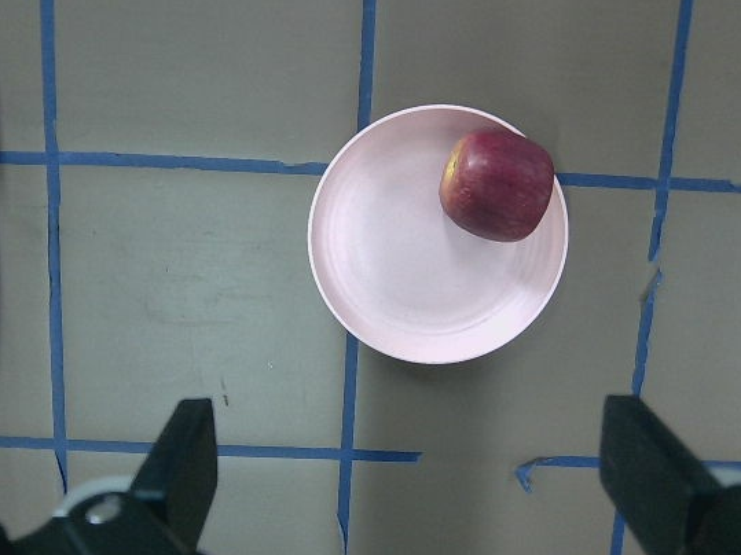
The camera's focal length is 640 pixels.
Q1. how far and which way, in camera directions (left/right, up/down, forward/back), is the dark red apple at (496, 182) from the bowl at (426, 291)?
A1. right: 3.8 centimetres, up: 7.8 centimetres, back: 8.6 centimetres

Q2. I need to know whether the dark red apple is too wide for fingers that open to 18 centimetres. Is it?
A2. nope

